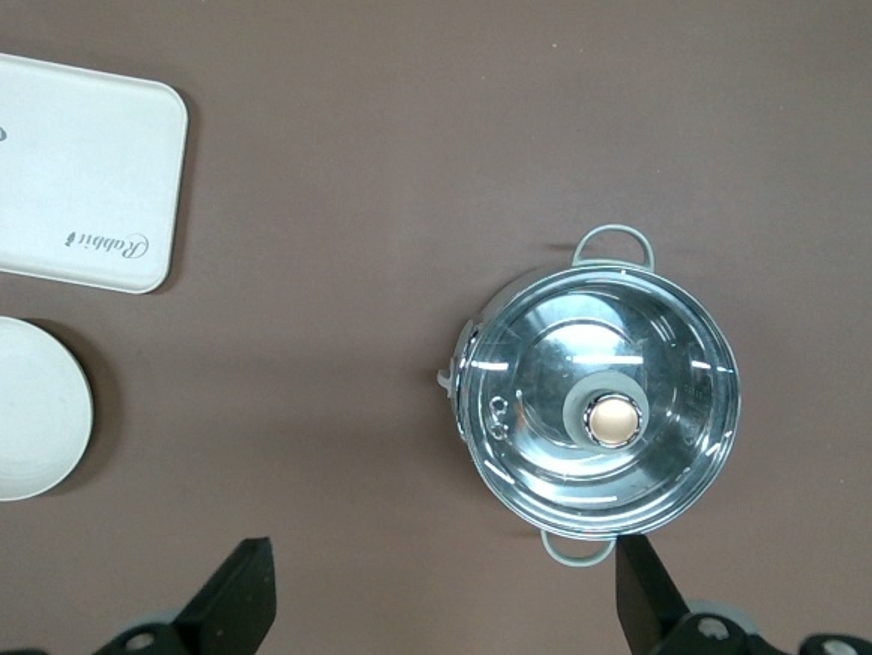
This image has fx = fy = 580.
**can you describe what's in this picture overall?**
a pot with a clear lid and a round knob sits on a plain brown surface, on the right side. on the left, partly cut off, are a white rounded rectangular item with "Rabbit" printed on it upside down and a round white item that looks like a plate. two black gripper fingers poke in from the bottom edge.

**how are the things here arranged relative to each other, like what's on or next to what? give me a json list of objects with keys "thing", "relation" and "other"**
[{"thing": "clear lid", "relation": "on", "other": "pot"}, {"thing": "pot", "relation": "on", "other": "brown surface"}, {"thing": "round white item", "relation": "next to", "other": "white rectangular item"}]

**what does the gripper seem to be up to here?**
it's not clear from one photo, since the gripper is open and isn't visibly holding anything.

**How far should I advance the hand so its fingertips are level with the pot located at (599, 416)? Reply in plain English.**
Roughly 284 mm ahead of the tips.

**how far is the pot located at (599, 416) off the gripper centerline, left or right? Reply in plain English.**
103 mm to the right, roughly.

